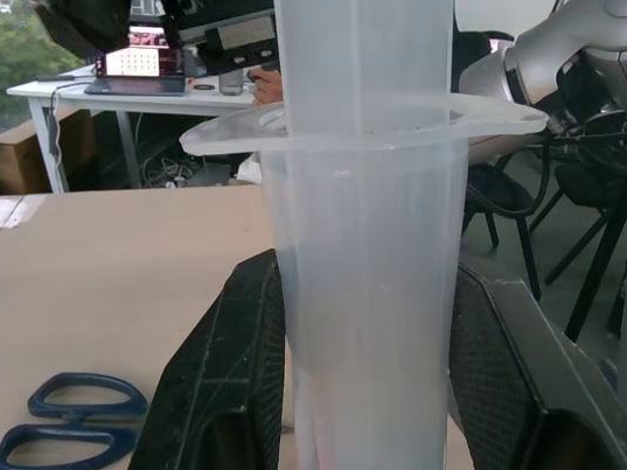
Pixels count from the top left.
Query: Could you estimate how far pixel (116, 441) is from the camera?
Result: 11.0 in.
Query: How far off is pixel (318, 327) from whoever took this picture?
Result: 3.3 in.
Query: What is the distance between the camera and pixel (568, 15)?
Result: 11.6 in.
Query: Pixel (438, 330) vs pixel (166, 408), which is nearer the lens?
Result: Pixel (166, 408).
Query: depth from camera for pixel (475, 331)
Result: 3.0 in.
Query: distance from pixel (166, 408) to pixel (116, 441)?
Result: 10.3 in.
